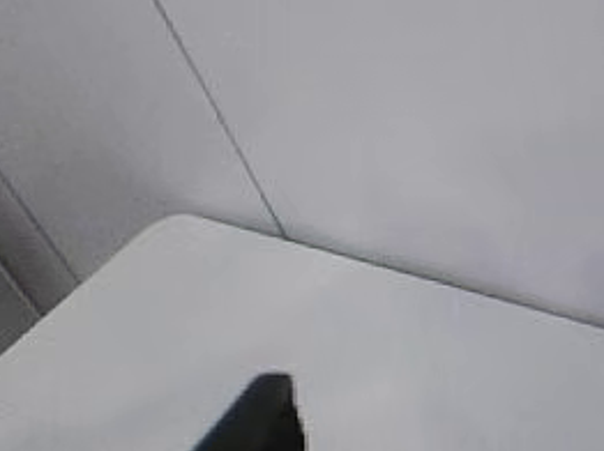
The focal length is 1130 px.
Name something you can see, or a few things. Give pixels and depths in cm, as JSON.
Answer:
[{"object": "grey wall panels", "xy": [418, 1], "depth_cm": 52.0}]

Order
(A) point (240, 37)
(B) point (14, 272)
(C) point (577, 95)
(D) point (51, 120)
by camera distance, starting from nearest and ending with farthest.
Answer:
1. (C) point (577, 95)
2. (A) point (240, 37)
3. (D) point (51, 120)
4. (B) point (14, 272)

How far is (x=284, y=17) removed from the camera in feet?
1.991

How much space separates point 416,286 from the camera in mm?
701

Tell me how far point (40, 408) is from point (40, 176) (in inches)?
13.30

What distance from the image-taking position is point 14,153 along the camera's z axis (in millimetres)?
1056

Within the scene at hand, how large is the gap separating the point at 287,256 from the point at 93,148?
0.222 meters

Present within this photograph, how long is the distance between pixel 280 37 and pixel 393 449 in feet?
0.759

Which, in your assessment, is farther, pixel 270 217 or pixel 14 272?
pixel 14 272

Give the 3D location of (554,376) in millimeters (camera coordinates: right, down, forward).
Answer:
(134, 81, 592)

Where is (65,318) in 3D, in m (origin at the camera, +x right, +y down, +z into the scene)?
(-0.166, 0.066, 0.844)

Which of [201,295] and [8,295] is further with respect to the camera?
[8,295]

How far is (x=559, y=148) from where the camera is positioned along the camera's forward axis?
0.521m

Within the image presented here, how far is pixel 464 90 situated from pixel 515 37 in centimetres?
5.7

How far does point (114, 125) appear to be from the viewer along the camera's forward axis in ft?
2.851

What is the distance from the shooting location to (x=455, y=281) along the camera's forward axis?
68.2cm

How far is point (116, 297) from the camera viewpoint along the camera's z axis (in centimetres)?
83.8

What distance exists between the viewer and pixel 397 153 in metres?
0.625
